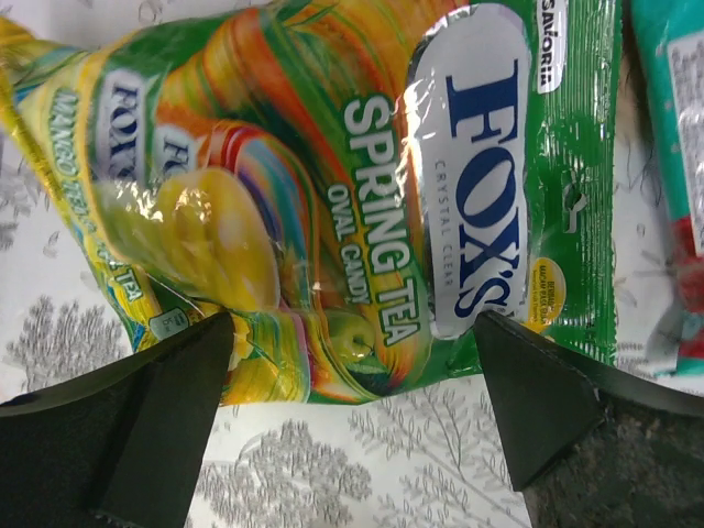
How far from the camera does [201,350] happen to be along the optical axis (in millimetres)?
121

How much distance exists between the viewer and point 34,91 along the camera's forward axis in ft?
0.346

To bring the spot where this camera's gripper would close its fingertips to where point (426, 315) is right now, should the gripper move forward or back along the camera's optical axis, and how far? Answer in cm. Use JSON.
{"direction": "back", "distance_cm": 2.6}

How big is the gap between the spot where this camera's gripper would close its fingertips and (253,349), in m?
0.035

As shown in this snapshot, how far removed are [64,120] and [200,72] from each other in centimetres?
3.6

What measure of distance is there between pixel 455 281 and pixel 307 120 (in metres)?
0.058

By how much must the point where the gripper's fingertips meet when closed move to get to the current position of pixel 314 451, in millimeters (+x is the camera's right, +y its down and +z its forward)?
(-16, 54, 22)

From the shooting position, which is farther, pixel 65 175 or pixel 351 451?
pixel 351 451

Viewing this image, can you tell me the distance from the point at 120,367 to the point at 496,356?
10.1 cm

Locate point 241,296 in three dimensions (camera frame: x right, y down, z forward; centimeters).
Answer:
(-3.2, 0.8, 11.9)

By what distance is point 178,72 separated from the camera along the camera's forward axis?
0.101 meters

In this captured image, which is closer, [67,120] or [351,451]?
[67,120]

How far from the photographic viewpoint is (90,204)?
11.1cm

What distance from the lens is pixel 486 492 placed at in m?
0.173

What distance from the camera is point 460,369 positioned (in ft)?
0.457

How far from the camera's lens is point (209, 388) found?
0.127 m

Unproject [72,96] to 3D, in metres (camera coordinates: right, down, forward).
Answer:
(-0.069, -0.042, 0.103)

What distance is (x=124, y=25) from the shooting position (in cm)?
13.6

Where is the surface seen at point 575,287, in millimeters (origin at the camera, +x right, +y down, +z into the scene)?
(67, 6, 131)

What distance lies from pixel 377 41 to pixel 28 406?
9.8 centimetres

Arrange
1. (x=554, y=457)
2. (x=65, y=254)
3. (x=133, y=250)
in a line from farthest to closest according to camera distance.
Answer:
(x=65, y=254) > (x=133, y=250) > (x=554, y=457)

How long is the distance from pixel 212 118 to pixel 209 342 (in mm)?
63

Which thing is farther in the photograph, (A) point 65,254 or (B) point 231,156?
(A) point 65,254

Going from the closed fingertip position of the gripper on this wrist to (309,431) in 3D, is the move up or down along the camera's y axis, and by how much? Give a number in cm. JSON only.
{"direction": "down", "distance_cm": 4.6}

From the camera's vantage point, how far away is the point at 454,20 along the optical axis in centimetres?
9.6

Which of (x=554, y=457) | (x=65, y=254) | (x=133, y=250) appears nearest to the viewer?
(x=554, y=457)

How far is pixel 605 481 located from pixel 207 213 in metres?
0.101
